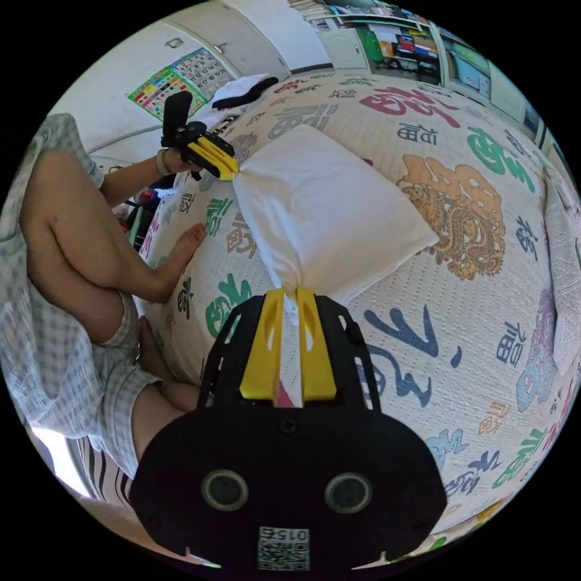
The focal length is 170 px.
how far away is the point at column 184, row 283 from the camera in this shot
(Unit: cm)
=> Approximately 27.6 centimetres.
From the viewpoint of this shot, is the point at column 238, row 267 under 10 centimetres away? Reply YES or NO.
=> NO.
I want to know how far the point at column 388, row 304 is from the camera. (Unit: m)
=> Approximately 0.135 metres.
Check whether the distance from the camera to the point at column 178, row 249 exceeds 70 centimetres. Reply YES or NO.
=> NO.
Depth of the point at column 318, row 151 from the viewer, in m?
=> Approximately 0.176 metres.
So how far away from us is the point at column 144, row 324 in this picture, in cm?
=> Approximately 34.7 centimetres.
